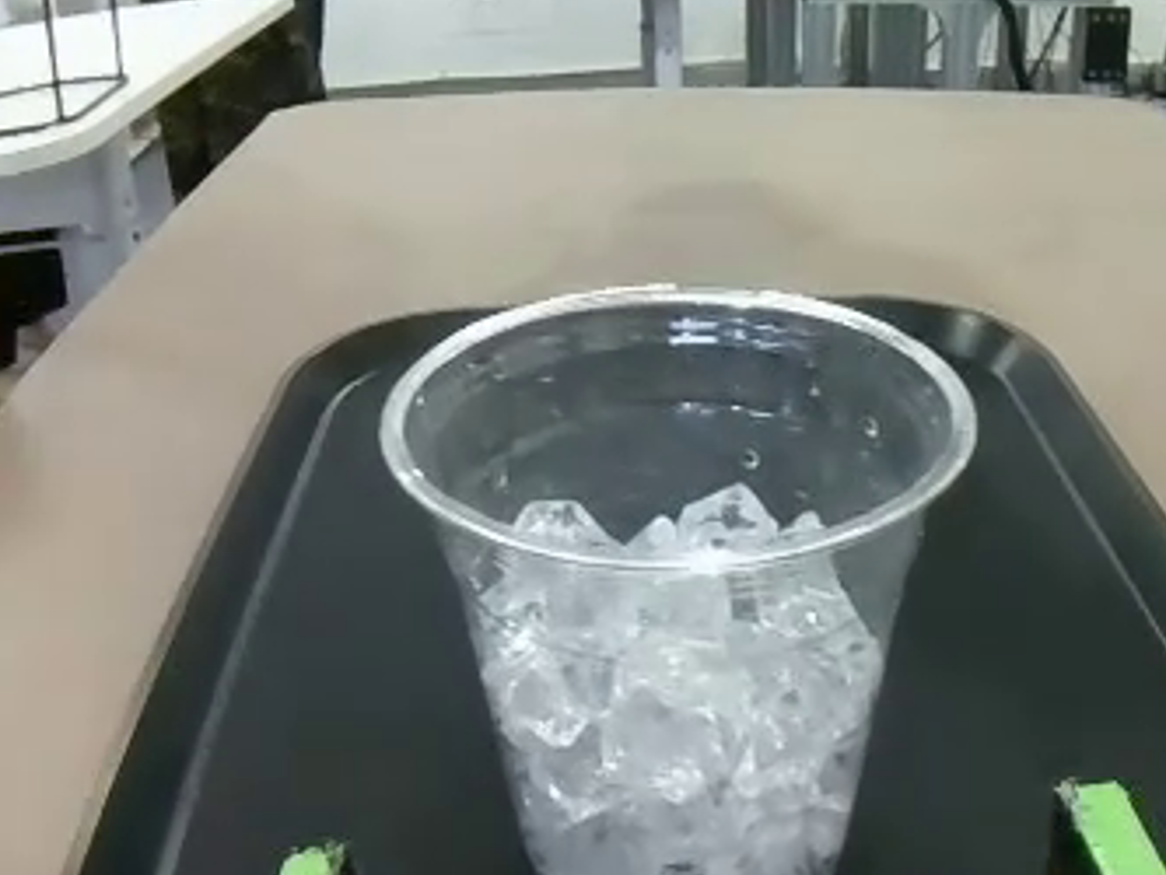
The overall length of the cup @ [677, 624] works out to 11.4cm.
